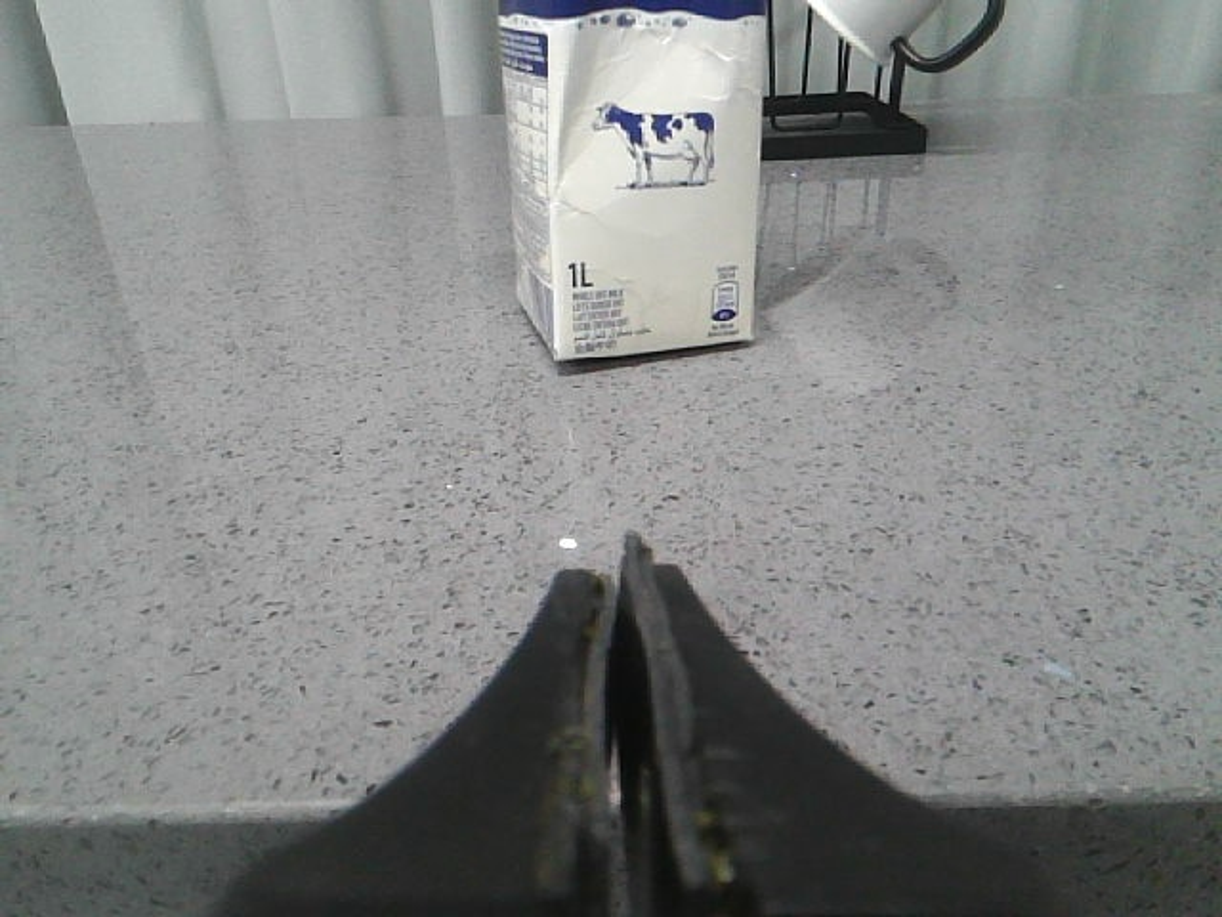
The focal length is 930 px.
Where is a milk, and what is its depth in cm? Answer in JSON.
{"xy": [631, 96], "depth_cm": 28.8}
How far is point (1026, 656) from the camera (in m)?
0.200
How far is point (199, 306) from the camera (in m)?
0.394
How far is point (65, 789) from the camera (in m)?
0.177
